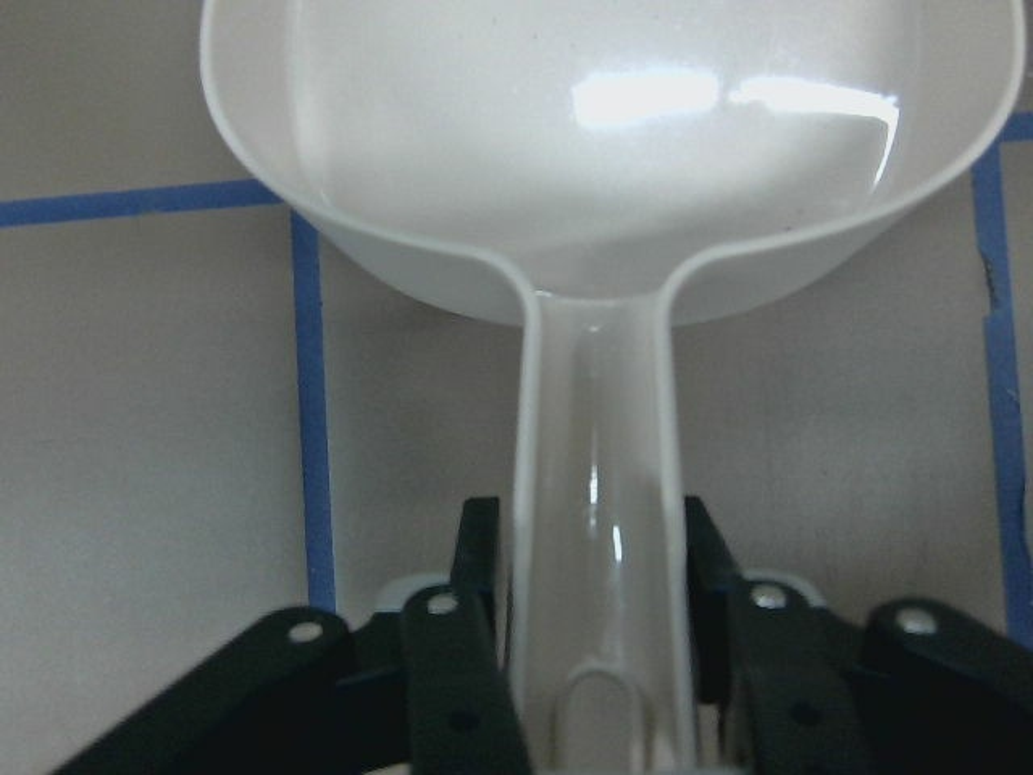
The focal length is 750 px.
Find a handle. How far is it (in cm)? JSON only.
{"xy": [601, 677], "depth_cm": 13.4}
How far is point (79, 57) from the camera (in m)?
0.303
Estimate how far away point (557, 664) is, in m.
0.135
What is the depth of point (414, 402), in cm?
27.4
